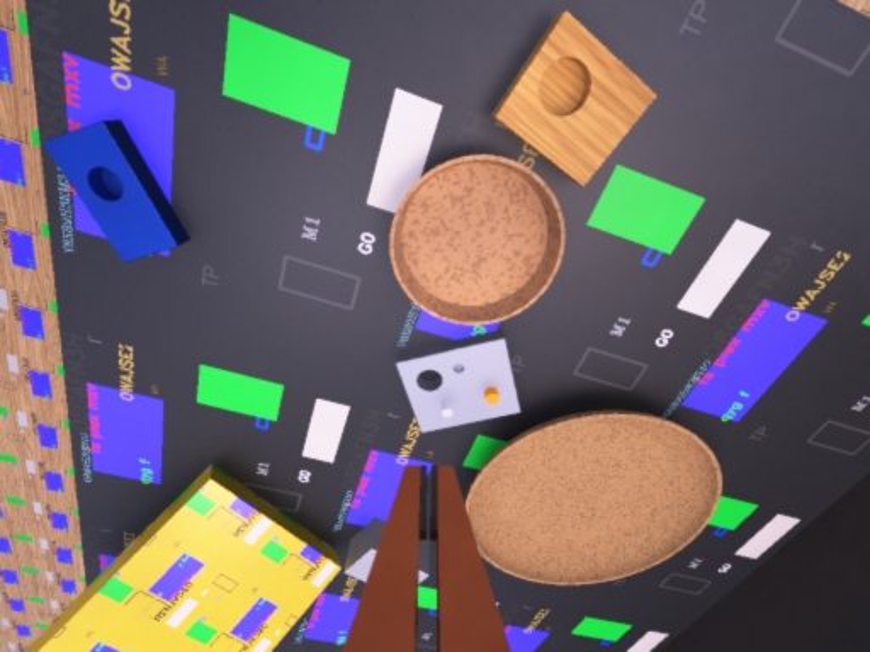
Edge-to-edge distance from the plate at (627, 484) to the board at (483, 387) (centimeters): 1.5
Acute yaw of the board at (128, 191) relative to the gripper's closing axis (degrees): 73
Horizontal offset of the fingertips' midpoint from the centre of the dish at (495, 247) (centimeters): 3.8
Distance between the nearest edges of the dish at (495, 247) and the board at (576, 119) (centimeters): 1.0
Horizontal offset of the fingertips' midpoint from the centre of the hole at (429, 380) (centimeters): 7.7
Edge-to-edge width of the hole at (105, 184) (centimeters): 1.9
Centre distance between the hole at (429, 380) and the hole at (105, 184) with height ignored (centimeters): 22.7
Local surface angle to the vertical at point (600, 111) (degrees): 90
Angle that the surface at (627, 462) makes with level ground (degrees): 0
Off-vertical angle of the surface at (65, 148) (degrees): 90
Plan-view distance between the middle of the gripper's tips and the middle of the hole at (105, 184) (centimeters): 19.1
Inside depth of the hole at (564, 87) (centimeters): 1.1
